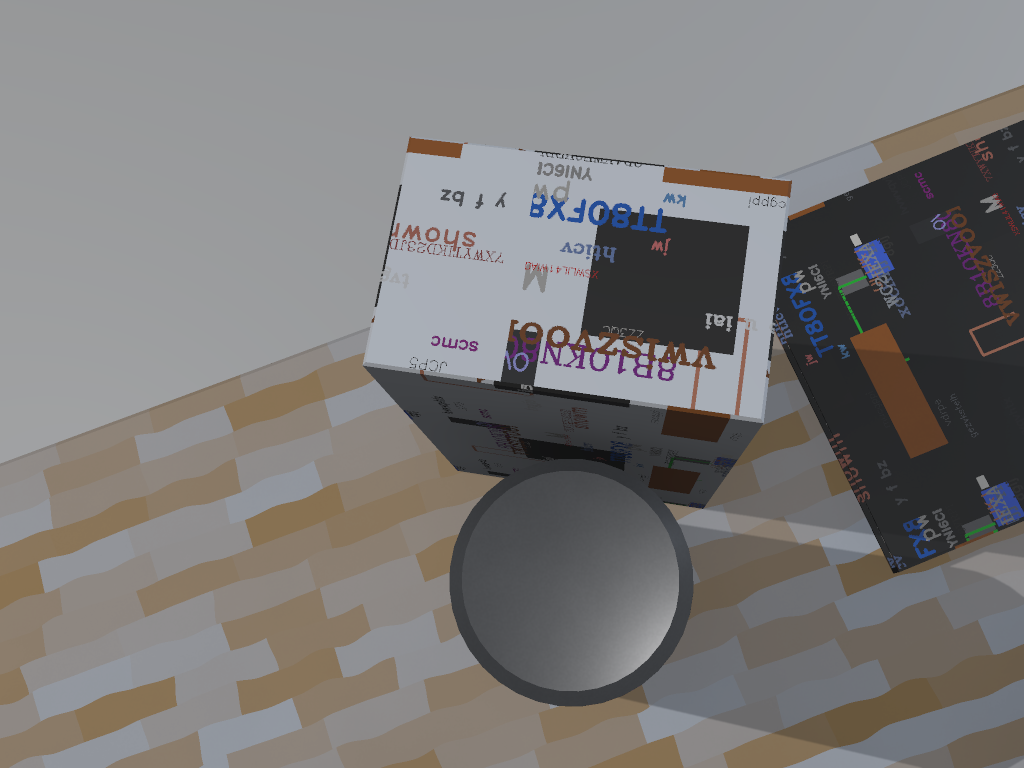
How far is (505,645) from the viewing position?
0.278 m

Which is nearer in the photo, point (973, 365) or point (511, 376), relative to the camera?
point (511, 376)

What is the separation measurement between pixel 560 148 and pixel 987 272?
0.765 metres

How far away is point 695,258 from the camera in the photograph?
25.3 centimetres

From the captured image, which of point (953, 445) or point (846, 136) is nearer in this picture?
point (953, 445)

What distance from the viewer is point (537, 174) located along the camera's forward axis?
0.262 m

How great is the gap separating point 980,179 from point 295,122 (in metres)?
0.887

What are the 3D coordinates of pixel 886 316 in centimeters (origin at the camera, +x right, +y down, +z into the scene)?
(14.4, -2.6, 40.3)

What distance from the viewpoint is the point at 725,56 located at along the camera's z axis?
1.135 metres

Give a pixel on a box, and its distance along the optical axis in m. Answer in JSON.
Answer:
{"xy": [580, 311], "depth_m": 0.252}

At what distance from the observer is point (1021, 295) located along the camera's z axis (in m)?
0.400

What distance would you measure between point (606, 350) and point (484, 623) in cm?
8.3

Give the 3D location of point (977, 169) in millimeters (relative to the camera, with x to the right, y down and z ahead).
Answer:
(183, -84, 414)

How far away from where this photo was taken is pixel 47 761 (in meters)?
0.402

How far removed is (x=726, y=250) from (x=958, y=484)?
188 millimetres

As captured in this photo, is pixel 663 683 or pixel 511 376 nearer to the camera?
pixel 511 376

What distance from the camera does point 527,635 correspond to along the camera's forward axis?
0.278 metres

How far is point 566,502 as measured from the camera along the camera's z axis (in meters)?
0.285
